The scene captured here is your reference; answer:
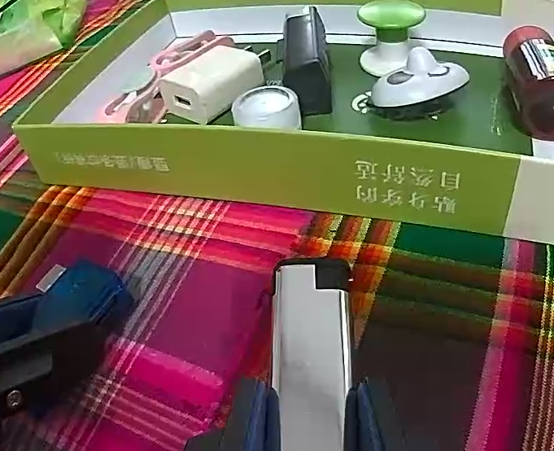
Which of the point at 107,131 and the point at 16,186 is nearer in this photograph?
the point at 107,131

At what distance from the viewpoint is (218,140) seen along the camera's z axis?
0.17 meters

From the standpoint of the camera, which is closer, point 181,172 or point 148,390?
point 148,390

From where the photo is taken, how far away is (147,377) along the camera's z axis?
142mm

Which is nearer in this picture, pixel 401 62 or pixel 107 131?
pixel 107 131

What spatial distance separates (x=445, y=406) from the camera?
121mm

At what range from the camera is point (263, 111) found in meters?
0.19

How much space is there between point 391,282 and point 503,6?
173 millimetres

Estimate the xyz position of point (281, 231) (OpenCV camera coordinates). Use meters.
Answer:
(0.001, 0.002, 0.174)

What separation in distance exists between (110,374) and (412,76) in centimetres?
15.7

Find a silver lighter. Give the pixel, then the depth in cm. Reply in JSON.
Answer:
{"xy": [311, 363], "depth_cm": 12.1}

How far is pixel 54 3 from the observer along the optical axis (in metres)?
0.36

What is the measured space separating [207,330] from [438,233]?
0.08 metres

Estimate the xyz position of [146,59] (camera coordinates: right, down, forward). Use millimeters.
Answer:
(-79, -101, 284)

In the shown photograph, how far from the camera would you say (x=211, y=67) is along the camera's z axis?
0.740ft

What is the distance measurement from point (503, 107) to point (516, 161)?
86mm

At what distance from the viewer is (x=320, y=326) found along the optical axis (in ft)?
0.42

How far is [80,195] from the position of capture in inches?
8.25
